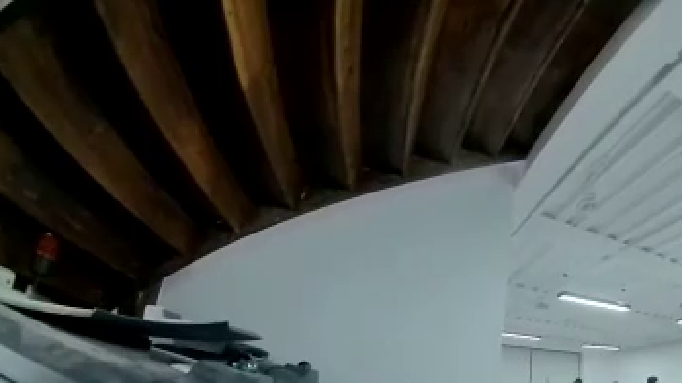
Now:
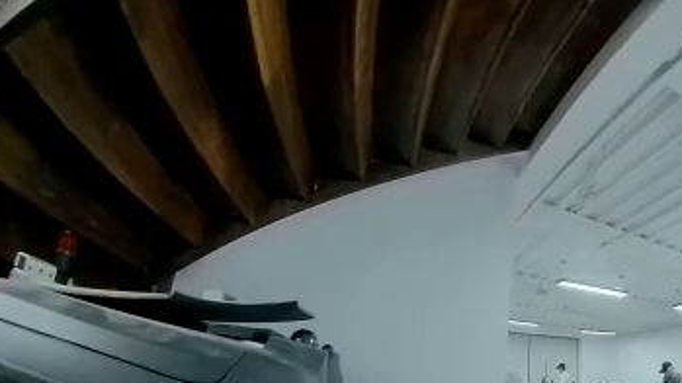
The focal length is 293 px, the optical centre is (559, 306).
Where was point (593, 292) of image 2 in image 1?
[594, 305]
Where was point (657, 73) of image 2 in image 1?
[658, 77]
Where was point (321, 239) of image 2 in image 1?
[307, 249]
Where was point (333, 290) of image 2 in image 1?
[316, 301]
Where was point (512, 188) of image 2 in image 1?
[509, 199]
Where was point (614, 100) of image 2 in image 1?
[613, 106]
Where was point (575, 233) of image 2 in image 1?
[576, 246]
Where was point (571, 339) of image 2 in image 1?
[573, 353]
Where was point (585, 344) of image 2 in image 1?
[587, 359]
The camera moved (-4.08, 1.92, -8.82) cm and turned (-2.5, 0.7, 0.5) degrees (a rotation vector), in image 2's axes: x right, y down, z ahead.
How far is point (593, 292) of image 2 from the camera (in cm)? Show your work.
Same point in image 1: (594, 305)
Lens distortion: small
Corrected for the turn = (594, 305) rotated by (2.5, -0.7, -0.5) degrees = (590, 292)
Shift in x = 590 − 593 = -3 px, too small to triangulate
Depth ≈ 431.3 cm
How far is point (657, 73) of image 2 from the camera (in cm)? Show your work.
Same point in image 1: (658, 77)
Lens distortion: too large to triangulate
Depth ≈ 112.3 cm
